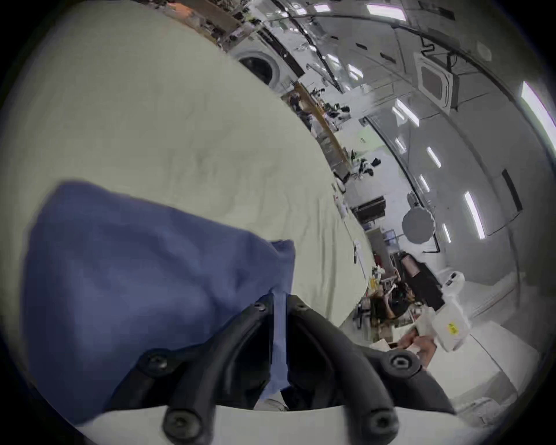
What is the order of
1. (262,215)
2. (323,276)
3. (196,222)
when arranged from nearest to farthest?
(196,222)
(262,215)
(323,276)

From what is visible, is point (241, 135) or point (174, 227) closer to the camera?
point (174, 227)

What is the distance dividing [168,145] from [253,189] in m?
0.124

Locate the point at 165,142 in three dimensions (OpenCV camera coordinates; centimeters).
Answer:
(-10.8, -7.7, 12.2)

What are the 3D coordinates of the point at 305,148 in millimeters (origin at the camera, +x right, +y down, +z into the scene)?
(109, -295, 603)

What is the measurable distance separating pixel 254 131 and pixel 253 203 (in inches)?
6.47

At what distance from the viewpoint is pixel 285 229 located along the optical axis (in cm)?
26.3

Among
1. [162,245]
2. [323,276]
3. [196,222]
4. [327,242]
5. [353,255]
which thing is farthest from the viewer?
[353,255]

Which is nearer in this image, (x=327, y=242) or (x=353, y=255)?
(x=327, y=242)

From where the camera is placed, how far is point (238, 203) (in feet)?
0.613

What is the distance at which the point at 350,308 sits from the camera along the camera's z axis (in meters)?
0.440

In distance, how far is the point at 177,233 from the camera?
0.110 m

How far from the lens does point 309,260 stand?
1.008 feet

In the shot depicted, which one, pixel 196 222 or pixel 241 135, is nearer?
pixel 196 222

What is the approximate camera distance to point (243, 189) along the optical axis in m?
0.202

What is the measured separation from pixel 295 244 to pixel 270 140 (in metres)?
0.226

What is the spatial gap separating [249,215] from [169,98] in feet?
0.599

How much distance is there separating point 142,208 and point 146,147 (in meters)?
0.059

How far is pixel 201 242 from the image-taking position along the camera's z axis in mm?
126

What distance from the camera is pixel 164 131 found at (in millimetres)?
123

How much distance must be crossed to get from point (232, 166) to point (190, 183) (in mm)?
73

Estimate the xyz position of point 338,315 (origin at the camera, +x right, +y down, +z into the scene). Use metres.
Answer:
(0.148, 0.228, 0.348)

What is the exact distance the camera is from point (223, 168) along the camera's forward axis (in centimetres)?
18.2
